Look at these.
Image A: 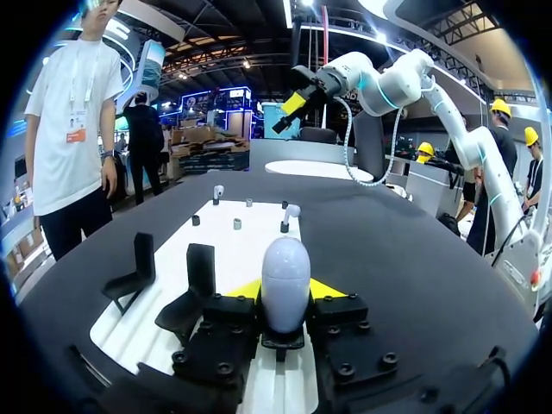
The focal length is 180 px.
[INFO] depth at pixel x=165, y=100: 181.3 in
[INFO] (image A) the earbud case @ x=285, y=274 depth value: 3.0 in
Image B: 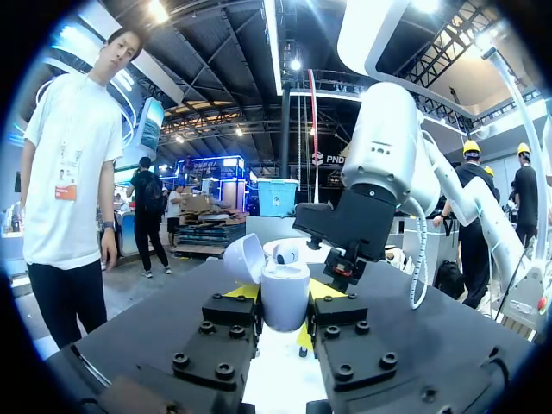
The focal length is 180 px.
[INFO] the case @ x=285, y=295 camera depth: 3.2 in
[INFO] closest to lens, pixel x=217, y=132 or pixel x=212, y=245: pixel x=212, y=245
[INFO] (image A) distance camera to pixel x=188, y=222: 9.0 in
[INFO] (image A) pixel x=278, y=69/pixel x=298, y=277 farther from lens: pixel x=278, y=69
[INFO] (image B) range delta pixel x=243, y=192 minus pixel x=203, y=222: 97.0 in
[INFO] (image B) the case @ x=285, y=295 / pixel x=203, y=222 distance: 126.0 in
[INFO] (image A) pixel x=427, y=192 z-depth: 60.7 in
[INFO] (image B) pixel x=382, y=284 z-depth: 16.0 in
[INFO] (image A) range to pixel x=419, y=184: 64.9 in
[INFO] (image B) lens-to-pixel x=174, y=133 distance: 205.5 in
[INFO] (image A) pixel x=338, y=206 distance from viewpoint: 13.9 in
